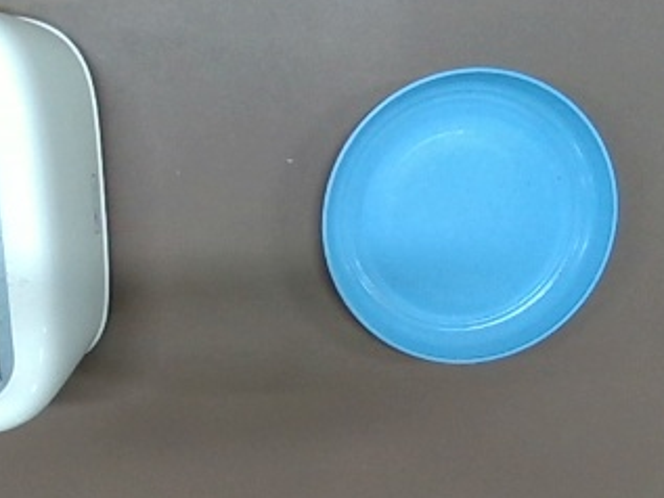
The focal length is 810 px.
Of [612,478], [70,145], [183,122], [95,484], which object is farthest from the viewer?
[612,478]

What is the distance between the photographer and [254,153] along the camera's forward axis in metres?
0.556

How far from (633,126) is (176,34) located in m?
0.315

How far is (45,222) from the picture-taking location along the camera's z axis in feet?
1.318

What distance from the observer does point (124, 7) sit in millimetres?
530

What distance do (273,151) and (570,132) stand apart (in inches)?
7.79

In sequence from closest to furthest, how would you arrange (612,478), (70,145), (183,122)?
(70,145) → (183,122) → (612,478)

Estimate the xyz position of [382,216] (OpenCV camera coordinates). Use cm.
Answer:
(3.3, -2.1, 56.7)

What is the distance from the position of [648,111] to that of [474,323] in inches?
7.27

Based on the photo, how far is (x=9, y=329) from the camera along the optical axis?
39.8cm

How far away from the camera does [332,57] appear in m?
0.551

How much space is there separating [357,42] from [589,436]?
0.335 metres

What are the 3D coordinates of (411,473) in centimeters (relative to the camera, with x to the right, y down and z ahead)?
(5.9, 17.0, 60.9)

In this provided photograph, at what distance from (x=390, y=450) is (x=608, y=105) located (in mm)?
287

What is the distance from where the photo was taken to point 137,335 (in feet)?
1.866

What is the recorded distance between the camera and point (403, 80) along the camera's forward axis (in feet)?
1.832

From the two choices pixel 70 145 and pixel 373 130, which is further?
pixel 373 130

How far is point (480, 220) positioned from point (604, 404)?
17.3 cm

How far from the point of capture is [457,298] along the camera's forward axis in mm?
583

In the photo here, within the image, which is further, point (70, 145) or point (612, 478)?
point (612, 478)

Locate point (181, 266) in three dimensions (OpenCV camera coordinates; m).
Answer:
(-0.106, 0.013, 0.564)

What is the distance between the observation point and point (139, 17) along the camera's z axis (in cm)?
53.2

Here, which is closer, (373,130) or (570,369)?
(373,130)
